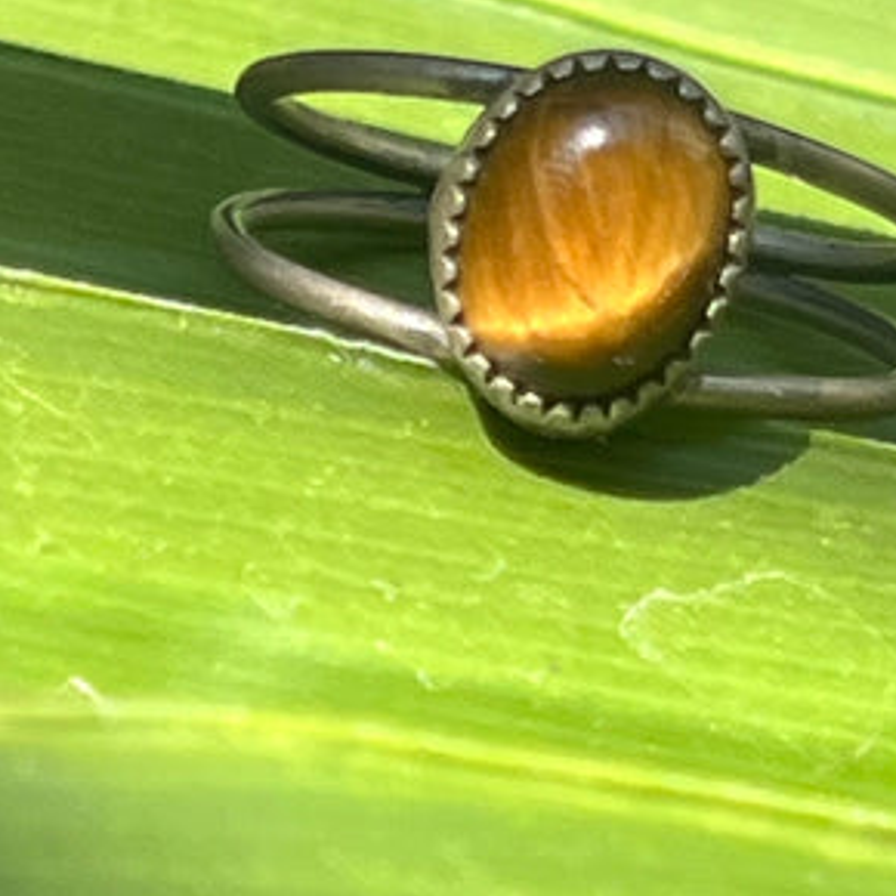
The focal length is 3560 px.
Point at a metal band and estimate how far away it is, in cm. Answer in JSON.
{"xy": [495, 78], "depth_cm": 9.9}
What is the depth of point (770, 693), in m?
0.089
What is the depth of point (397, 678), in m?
0.086
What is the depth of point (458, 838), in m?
0.082
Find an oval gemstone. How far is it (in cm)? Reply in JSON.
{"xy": [594, 233], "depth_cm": 9.7}
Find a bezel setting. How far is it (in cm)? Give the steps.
Location: (458, 220)
Endpoints: (526, 427), (644, 54)
Size in the image = sqrt((644 - 526)^2 + (427 - 54)^2) = 391 px
Real size ≈ 1.1 cm
Distance from the camera = focal length * real size / size in the image = 3560 * 1.1 / 391 = 10.0 cm
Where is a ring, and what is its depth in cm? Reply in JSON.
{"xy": [588, 233], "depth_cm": 9.7}
